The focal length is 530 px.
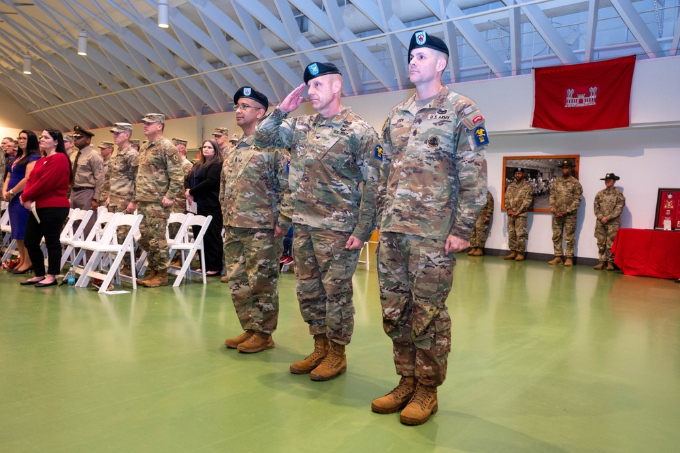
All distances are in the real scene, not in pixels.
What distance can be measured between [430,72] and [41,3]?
51.7 feet

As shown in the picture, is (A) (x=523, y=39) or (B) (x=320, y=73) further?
(A) (x=523, y=39)

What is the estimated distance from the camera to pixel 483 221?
11.3 meters

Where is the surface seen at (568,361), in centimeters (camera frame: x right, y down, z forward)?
(156, 92, 359)

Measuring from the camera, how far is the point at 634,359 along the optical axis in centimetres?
371

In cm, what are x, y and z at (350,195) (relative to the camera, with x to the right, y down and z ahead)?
(6, -18, 307)

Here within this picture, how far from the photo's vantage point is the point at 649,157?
934 cm

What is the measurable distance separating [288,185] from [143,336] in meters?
1.61

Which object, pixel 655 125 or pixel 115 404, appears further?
pixel 655 125

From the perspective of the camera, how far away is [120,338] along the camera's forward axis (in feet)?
12.3

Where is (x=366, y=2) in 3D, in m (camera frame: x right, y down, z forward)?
(0.53, -4.45, 10.44)

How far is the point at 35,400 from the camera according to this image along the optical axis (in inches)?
101

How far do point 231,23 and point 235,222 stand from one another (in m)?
10.4

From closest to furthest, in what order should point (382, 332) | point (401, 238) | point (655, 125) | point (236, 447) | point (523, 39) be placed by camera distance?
point (236, 447), point (401, 238), point (382, 332), point (655, 125), point (523, 39)

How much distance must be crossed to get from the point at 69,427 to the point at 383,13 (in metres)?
9.80

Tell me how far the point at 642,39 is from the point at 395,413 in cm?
867

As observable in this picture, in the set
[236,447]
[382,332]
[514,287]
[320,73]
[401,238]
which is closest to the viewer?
[236,447]

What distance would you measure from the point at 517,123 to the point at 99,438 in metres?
9.77

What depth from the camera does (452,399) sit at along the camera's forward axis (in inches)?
111

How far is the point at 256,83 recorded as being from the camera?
47.0 ft

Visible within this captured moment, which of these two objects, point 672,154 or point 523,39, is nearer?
point 672,154

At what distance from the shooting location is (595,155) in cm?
994

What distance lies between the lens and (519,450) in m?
2.23
